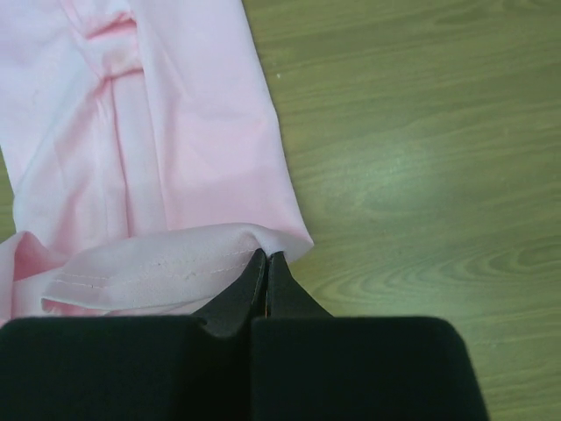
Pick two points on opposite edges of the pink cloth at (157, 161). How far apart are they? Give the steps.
Actual span ≈ 24.6 cm
Edges: (6, 161), (284, 161)
Span in the image = 284 - 6 = 278 px
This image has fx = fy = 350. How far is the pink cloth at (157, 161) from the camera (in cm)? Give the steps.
Distance = focal length · actual span / span in the image = 350 · 24.6 / 278 = 31.0 cm
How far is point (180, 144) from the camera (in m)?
0.294
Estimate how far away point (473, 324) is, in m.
0.284
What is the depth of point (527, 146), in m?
0.286
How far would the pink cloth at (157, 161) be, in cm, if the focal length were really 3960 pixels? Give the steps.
Distance = focal length · actual span / span in the image = 3960 · 24.6 / 278 = 350.4 cm
